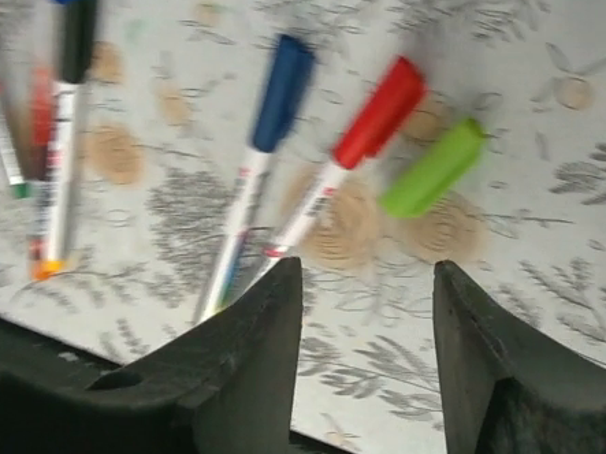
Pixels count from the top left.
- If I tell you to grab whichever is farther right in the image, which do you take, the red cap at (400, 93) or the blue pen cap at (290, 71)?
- The red cap.
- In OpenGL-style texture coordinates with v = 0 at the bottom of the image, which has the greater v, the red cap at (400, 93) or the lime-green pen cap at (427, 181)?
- The red cap.
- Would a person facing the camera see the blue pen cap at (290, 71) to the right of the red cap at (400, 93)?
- Yes.
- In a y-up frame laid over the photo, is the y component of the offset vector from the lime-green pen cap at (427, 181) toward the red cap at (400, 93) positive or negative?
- Positive.
